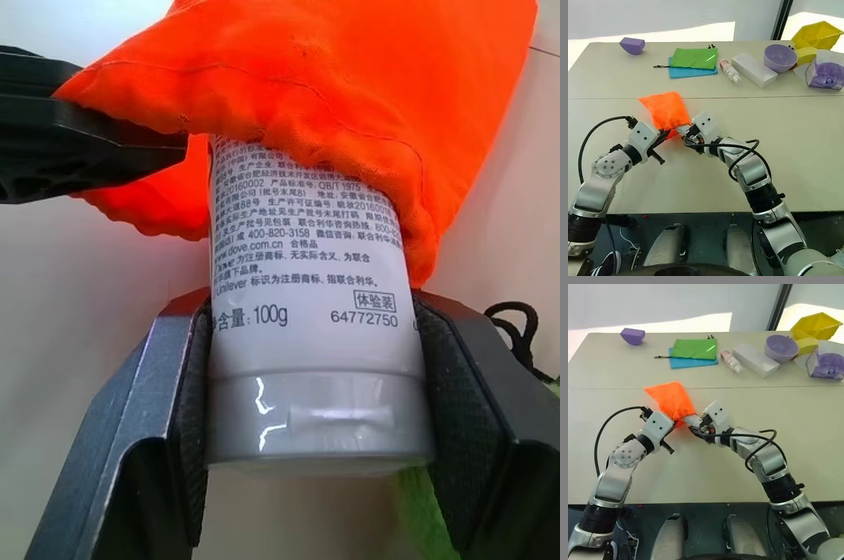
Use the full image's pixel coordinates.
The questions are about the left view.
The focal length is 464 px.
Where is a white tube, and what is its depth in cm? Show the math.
Location: (301, 315)
Edge pixels: (212, 303), (413, 305)
Size in the image = √((413 - 212)² + (305 - 303)²) = 201 px
Physical size ≈ 3.5 cm
Depth = focal length · physical size / size in the image = 464 · 3.5 / 201 = 8.1 cm
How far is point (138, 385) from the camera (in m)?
0.065
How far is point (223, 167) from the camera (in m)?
0.091
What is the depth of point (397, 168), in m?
0.086
